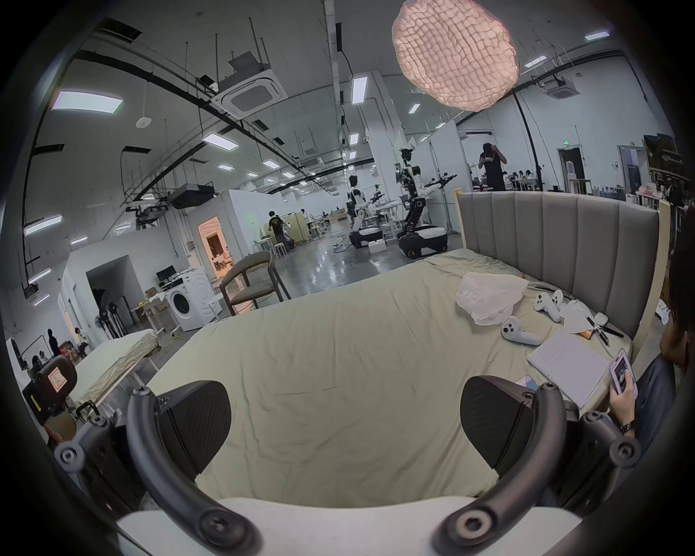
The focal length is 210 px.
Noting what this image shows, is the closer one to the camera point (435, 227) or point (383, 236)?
point (435, 227)

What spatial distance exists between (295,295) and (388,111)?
6.151m

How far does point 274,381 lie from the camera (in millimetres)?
600

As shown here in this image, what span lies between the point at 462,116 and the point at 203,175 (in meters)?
11.337

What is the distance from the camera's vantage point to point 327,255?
15.926ft

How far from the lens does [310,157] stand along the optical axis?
7603mm

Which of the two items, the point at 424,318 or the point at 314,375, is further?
the point at 424,318

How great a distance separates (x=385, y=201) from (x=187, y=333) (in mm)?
4636

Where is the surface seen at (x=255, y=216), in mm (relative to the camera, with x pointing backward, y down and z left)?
(-7651, -2551, 3779)

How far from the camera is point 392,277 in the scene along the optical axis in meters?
1.135

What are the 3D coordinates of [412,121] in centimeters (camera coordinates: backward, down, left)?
(-693.2, -677.3, -281.1)

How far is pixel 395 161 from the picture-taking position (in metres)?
5.483

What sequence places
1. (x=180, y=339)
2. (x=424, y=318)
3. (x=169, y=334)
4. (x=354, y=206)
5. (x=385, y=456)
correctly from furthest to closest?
(x=354, y=206) → (x=169, y=334) → (x=180, y=339) → (x=424, y=318) → (x=385, y=456)

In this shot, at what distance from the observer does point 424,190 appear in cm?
245.4

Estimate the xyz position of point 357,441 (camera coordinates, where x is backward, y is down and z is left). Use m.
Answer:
(-0.353, 0.351, -0.022)

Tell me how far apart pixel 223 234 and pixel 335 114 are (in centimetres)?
626.3

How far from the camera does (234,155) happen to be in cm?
648.9

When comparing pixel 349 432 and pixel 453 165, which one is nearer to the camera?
pixel 349 432

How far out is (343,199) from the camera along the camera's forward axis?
763.6 cm

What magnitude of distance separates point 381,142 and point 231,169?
611.1 centimetres

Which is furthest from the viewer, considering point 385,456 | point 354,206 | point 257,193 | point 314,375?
point 257,193

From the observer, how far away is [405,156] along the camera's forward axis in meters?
2.510

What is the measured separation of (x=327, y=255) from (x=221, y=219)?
498.7 cm
